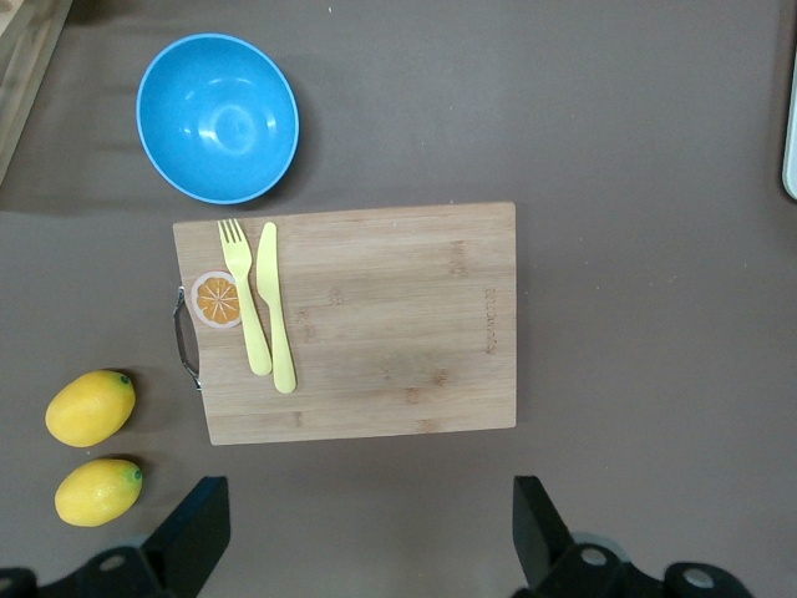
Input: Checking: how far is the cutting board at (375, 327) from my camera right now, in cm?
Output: 48.6 cm.
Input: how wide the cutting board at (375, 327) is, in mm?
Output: 323 mm.
